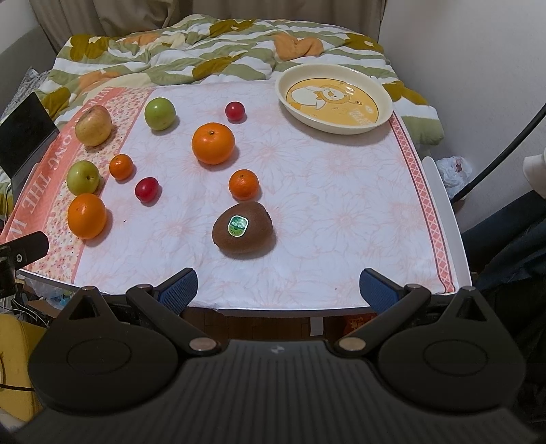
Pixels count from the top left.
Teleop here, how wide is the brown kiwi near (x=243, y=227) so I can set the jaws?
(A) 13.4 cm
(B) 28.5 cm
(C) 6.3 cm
C
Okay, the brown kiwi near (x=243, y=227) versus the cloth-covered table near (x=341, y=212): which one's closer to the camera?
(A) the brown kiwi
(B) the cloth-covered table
A
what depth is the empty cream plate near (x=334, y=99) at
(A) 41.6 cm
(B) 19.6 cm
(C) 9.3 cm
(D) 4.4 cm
A
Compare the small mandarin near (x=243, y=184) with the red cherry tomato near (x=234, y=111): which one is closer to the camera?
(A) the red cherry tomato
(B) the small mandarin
B
